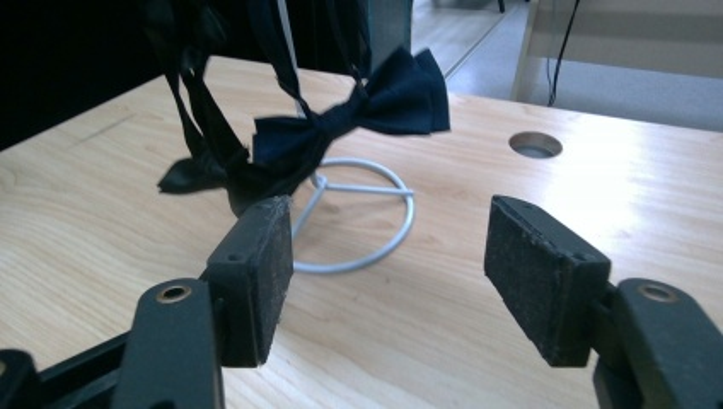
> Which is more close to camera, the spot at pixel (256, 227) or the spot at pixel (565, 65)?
spot at pixel (256, 227)
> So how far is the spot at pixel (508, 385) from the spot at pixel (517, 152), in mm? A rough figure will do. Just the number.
239
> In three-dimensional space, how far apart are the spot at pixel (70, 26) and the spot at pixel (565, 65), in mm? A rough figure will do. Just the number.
2187
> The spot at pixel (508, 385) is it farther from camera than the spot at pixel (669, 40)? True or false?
False
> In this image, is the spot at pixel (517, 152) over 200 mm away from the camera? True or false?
True
